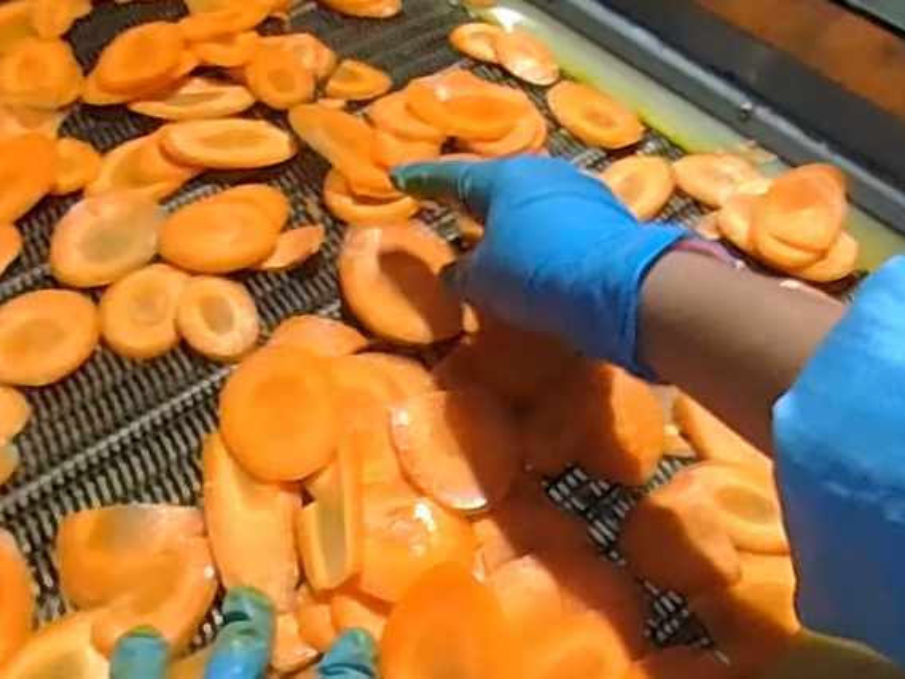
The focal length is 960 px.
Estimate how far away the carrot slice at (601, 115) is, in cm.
57.7
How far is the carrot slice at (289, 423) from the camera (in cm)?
42.6
